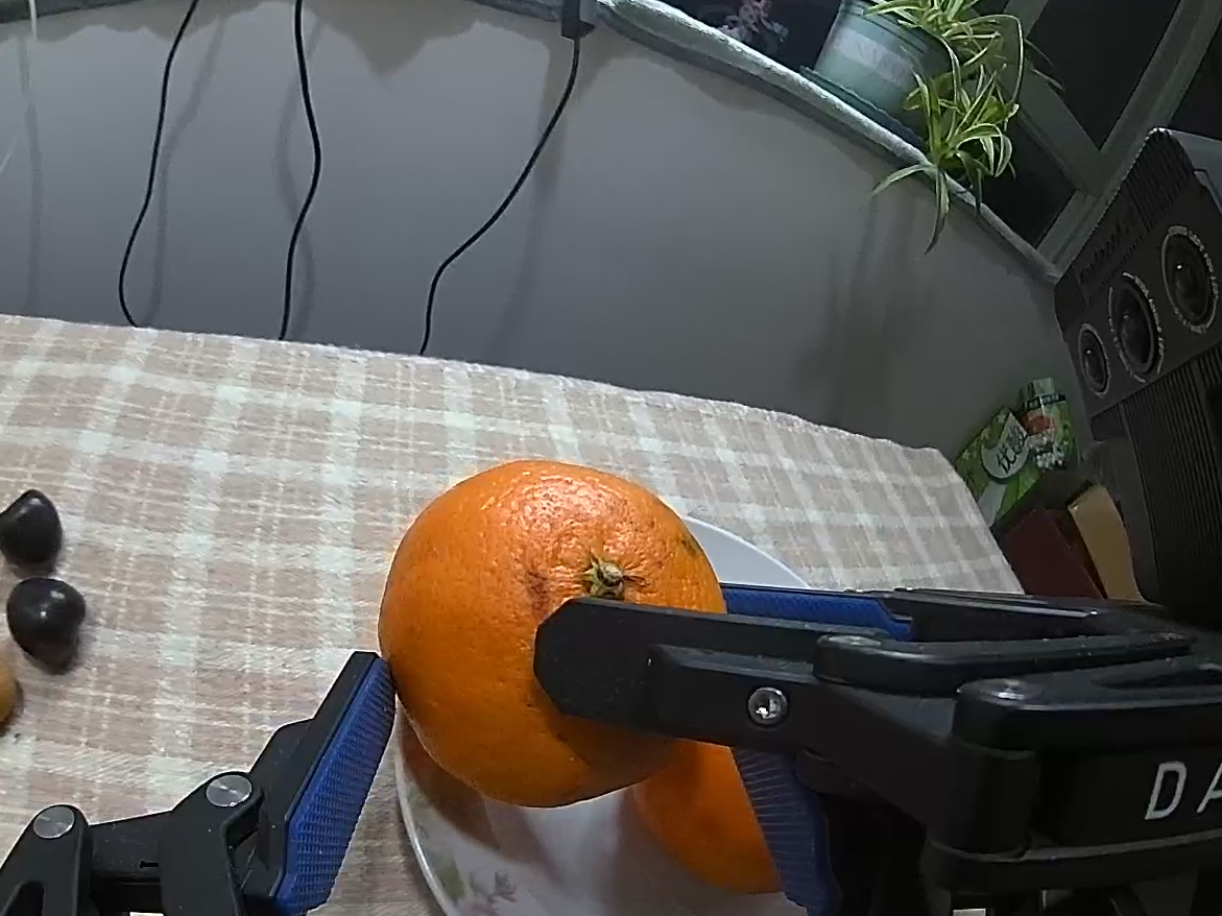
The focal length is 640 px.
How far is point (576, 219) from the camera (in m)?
0.449
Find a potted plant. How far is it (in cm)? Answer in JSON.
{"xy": [969, 92], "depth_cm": 34.5}
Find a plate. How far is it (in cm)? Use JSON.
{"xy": [570, 901], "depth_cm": 14.8}
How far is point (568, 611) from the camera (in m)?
0.100
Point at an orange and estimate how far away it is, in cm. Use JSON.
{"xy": [518, 539], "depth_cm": 11.4}
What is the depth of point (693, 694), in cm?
8.4
